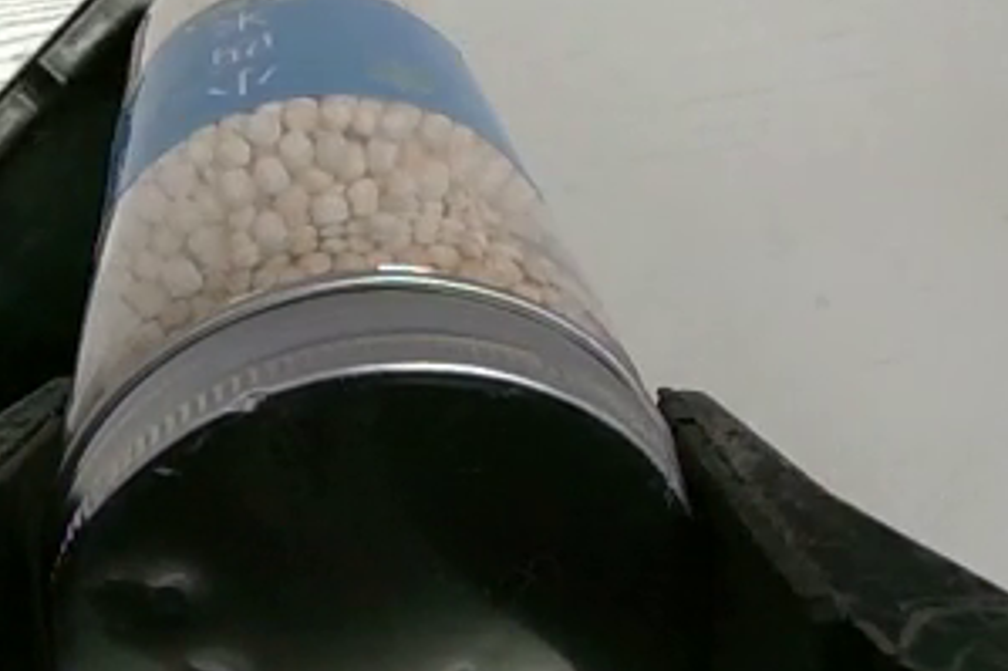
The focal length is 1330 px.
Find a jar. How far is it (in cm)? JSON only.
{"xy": [369, 568], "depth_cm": 10.8}
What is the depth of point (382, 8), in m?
0.187
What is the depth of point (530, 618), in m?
0.112
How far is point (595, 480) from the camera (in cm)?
10.9
